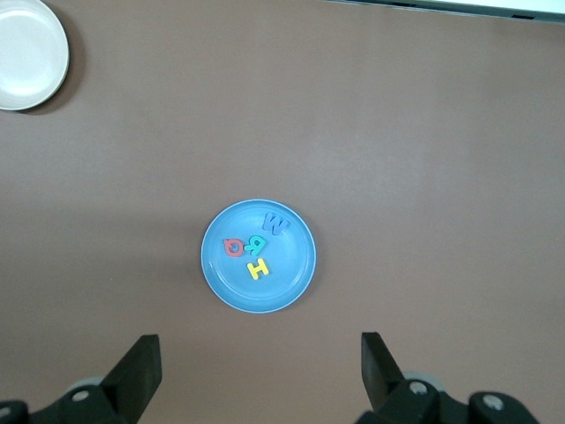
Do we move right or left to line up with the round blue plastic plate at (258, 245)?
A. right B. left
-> B
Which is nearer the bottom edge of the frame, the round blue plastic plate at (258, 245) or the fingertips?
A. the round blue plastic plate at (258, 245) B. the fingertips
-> B
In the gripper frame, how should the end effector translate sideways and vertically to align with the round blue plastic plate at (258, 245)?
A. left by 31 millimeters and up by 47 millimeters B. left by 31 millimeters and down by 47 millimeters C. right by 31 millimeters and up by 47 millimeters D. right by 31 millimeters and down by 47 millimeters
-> B
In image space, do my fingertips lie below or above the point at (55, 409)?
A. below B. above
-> B
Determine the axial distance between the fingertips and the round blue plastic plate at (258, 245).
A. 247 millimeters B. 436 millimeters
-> B
